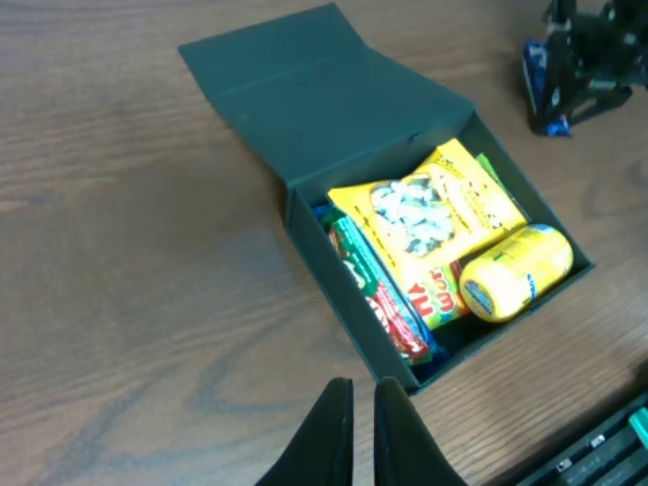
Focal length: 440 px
jaw tips to the small yellow packet forward along the approach axis (cm)	29.8
hand lateral shift for the small yellow packet (cm; positive means right)	6.6
